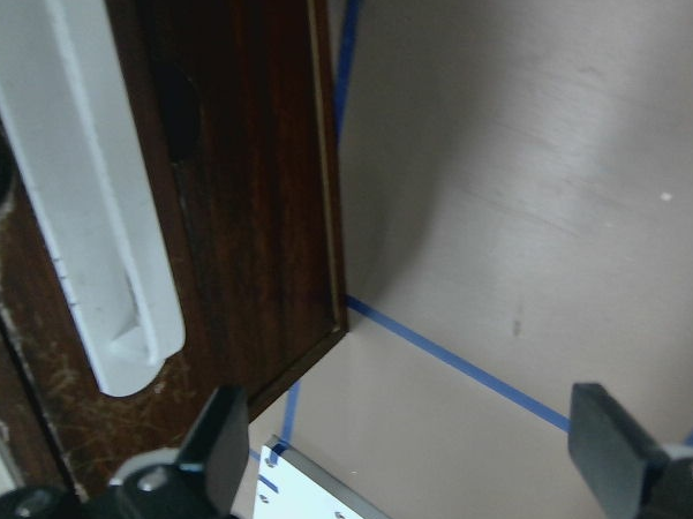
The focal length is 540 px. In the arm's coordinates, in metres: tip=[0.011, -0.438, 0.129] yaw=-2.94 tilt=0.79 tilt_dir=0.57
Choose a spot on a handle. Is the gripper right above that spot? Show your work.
Handle: at (92, 197)
Spot straight below the gripper: (614, 239)
Error right in the image ≈ -0.103 m
Error up in the image ≈ 0.047 m
Image right, in the arm's axes = (cos(yaw), sin(yaw)) = (cos(-2.94), sin(-2.94)) = (-0.980, -0.200)
Image up, in the arm's axes = (-sin(yaw), cos(yaw)) = (0.200, -0.980)
Move = error right × image right + error up × image up = -0.103 × (-0.980, -0.200) + 0.047 × (0.200, -0.980) = (0.110, -0.025) m
Goal = tip + move = (0.011, -0.438) + (0.110, -0.025) = (0.121, -0.463) m
Length of the move = √(0.110² + (-0.025)²) = 0.113 m
Lined up (within 0.02 m)? 0.113 ≥ 0.02, so no
